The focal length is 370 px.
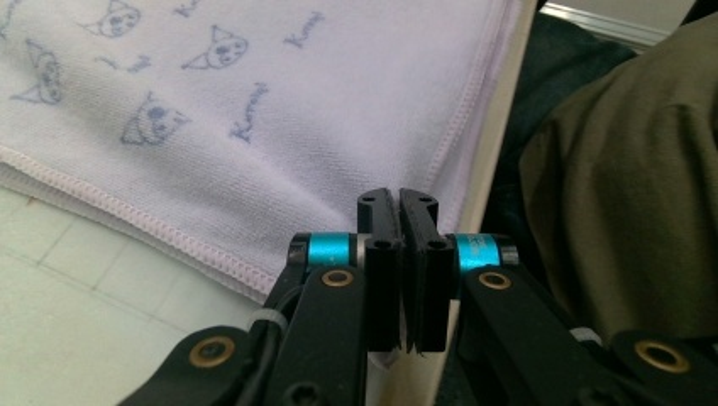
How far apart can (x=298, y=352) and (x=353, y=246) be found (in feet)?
0.108

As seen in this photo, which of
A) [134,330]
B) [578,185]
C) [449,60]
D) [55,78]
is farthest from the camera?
[578,185]

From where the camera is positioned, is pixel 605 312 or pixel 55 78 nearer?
pixel 55 78

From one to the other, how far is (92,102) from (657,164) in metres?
0.242

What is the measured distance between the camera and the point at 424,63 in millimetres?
168

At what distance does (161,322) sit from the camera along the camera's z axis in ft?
0.368

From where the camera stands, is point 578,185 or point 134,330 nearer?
point 134,330

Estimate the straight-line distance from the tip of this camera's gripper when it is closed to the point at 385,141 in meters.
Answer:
0.038

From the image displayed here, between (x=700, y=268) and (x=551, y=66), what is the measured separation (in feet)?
0.637

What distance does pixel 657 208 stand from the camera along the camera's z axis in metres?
0.169

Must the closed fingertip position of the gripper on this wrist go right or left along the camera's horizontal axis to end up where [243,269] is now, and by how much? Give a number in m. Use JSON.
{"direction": "left", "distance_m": 0.041}

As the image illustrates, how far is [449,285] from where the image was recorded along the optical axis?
0.079 metres

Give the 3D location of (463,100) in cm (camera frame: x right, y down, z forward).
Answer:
(4.4, -4.3, 15.4)

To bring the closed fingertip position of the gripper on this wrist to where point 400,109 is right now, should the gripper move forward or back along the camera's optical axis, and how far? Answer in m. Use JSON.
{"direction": "forward", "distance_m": 0.038}

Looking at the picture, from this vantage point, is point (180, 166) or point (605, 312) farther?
point (605, 312)

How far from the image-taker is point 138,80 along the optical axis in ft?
0.444

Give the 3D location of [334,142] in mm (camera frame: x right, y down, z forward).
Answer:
(-8, -21, 131)

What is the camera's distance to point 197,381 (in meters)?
0.051

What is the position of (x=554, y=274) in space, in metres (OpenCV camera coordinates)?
(0.113, 0.042, 0.209)

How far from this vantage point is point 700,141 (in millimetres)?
167

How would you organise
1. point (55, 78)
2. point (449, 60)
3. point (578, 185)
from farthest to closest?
1. point (578, 185)
2. point (449, 60)
3. point (55, 78)

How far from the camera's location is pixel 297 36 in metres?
0.168

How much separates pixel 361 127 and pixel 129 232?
89 millimetres

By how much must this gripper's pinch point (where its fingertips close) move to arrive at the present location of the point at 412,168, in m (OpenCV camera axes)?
(0.009, -0.019, 0.018)

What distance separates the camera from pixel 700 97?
0.594 ft

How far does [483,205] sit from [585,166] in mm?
101

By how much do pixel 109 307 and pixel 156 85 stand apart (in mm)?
80
